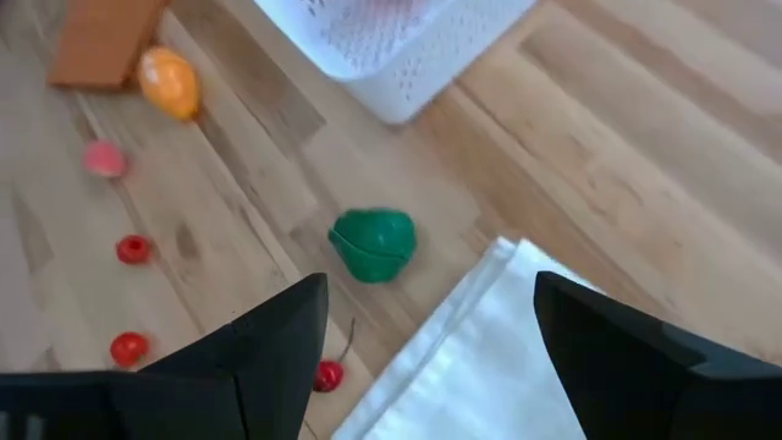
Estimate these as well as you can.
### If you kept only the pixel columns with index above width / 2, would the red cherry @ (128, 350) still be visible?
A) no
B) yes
A

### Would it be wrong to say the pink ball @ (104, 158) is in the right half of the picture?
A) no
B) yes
B

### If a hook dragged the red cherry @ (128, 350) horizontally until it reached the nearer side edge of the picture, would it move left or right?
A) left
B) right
A

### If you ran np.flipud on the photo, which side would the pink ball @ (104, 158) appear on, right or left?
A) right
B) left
B

